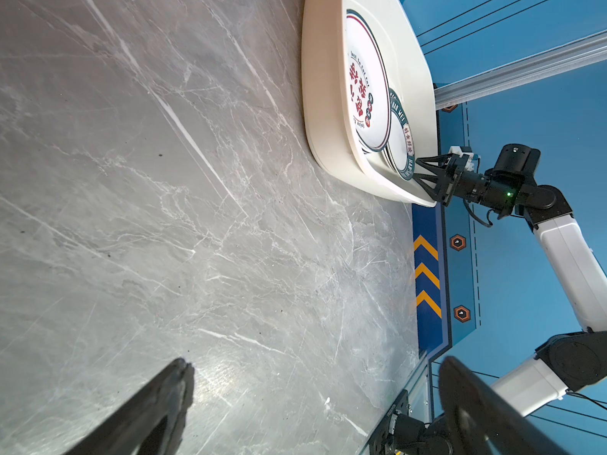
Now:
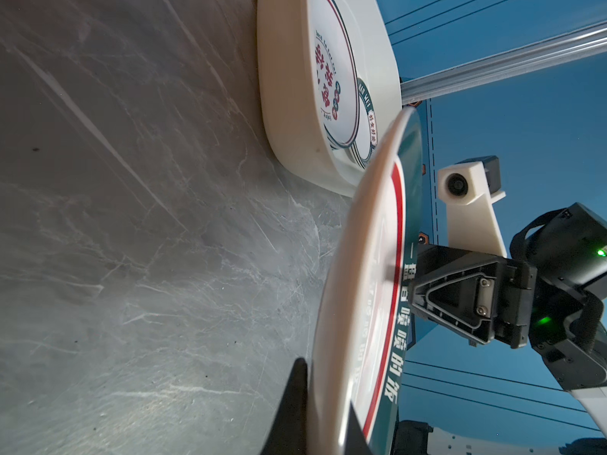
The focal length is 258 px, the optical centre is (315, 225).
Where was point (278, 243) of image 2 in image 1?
[316, 233]
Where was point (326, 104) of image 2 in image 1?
[359, 114]
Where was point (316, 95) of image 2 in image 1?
[350, 106]
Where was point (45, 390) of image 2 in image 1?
[162, 315]
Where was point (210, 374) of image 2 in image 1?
[263, 332]
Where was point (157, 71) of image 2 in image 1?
[230, 97]
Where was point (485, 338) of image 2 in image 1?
moved
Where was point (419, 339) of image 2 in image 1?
[457, 342]
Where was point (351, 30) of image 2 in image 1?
[384, 46]
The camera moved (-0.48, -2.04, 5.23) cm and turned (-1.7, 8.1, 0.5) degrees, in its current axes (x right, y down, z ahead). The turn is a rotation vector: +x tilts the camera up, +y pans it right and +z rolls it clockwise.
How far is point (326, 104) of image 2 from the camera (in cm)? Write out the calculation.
In image 1: (359, 114)
Lens distortion: small, but non-square pixels can throw off triangulation
Depth ≈ 38.4 cm
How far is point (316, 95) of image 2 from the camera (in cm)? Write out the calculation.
In image 1: (350, 106)
Lens distortion: small, but non-square pixels can throw off triangulation
Depth ≈ 24.5 cm
